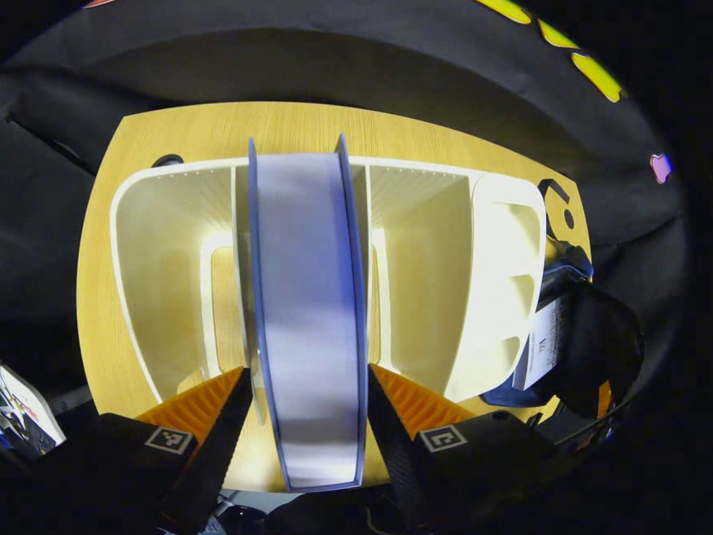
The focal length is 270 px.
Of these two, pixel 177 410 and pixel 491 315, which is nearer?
pixel 177 410

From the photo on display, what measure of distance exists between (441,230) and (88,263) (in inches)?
18.06

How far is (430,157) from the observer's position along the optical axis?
38.4cm

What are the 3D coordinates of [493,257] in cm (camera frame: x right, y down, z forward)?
(10.9, -0.8, 18.3)

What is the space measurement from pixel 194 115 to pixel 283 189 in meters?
0.369

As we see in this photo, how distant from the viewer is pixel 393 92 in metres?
0.306

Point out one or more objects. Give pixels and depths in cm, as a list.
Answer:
- blue-covered book (308,321): 11.3 cm
- white bookshelf (428,296): 24.1 cm

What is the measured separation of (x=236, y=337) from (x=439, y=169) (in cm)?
29.2

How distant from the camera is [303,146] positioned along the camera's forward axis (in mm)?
335

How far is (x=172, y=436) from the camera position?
52 mm

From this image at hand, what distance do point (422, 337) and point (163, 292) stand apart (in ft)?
0.817

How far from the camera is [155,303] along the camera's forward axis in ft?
0.513

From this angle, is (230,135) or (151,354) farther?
(230,135)

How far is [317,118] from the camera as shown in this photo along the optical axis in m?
0.341

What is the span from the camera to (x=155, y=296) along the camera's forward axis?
15.8cm

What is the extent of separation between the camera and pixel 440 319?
21.7 cm

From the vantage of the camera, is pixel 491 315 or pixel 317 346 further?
pixel 491 315

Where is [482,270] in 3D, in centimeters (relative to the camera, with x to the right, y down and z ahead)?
(9.6, 0.3, 17.9)
